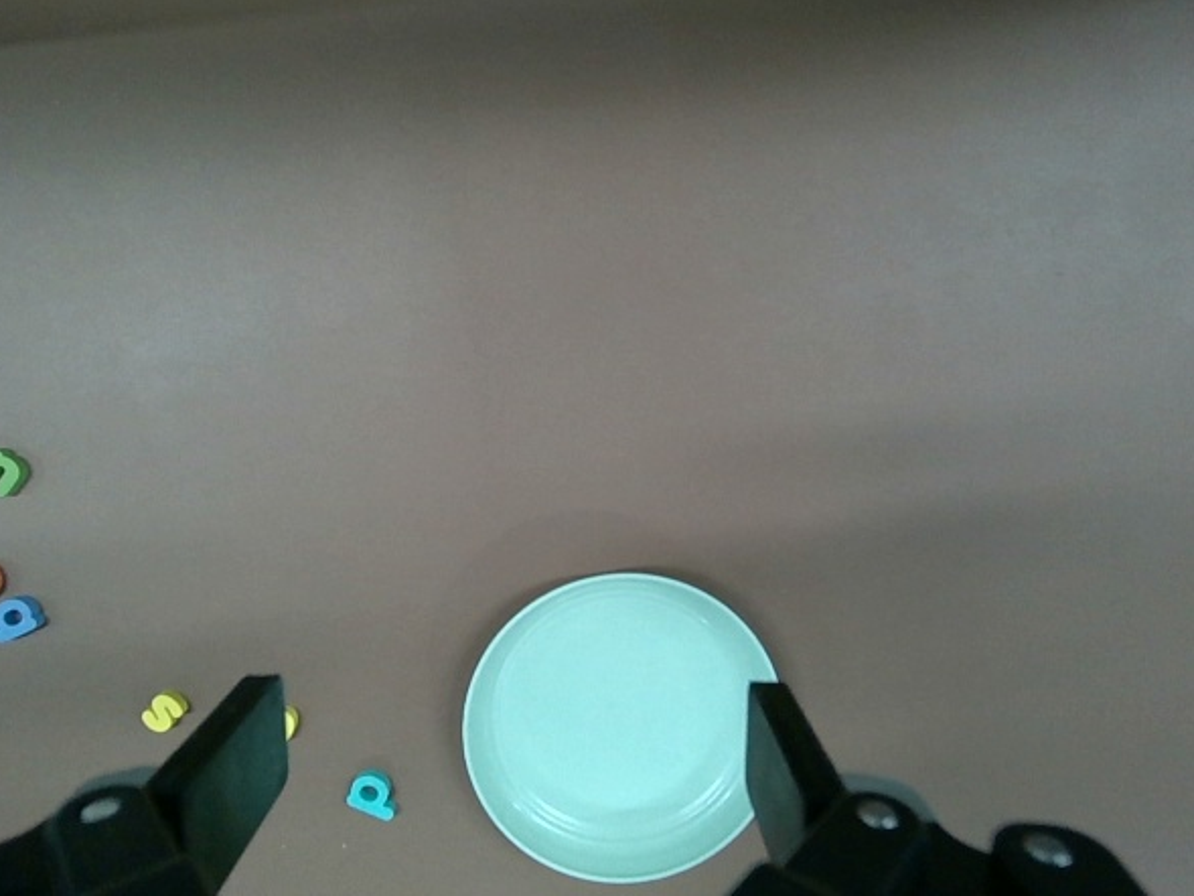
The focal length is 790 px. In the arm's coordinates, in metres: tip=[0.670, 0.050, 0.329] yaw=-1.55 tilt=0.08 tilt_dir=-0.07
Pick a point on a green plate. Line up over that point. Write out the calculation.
Green plate: at (621, 724)
Spot straight below the gripper: (549, 488)
Gap right in the picture ≈ 0.044 m
Gap up in the picture ≈ -0.153 m
Picture right, in the arm's axes = (cos(yaw), sin(yaw)) = (cos(-1.55), sin(-1.55)) = (0.021, -1.000)
Picture up, in the arm's axes = (-sin(yaw), cos(yaw)) = (1.000, 0.021)
Move = gap right × picture right + gap up × picture up = 0.044 × (0.021, -1.000) + (-0.153) × (1.000, 0.021) = (-0.152, -0.047) m
Goal = tip + move = (0.670, 0.050) + (-0.152, -0.047) = (0.518, 0.003) m
Length of the move = √((-0.152)² + (-0.047)²) = 0.159 m
Already lined up (within 0.02 m)? 0.159 ≥ 0.02, so no
